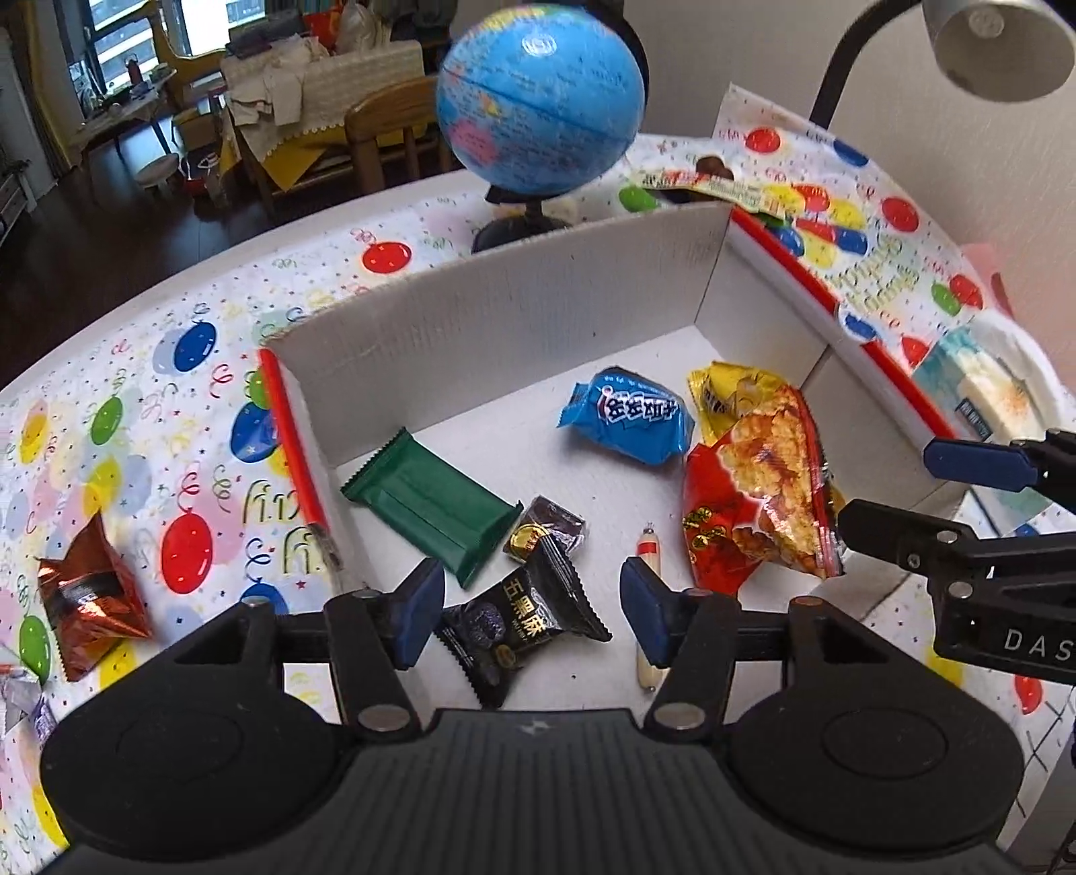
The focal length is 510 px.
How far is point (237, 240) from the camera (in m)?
1.599
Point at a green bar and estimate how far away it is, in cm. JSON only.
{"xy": [431, 512], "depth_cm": 26.2}
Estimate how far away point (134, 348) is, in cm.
33.5
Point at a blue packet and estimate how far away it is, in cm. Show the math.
Pixel: (633, 414)
Edges: (615, 452), (647, 379)
Size in the image = √((647 - 615)² + (452 - 379)²) = 80 px
Real size ≈ 4.4 cm
Depth = focal length × real size / size in the image = 510 × 4.4 / 80 = 28.1 cm
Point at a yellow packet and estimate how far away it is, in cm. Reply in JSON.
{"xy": [730, 391], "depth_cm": 27.6}
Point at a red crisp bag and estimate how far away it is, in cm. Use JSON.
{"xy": [767, 499], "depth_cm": 20.5}
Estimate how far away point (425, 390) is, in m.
0.275
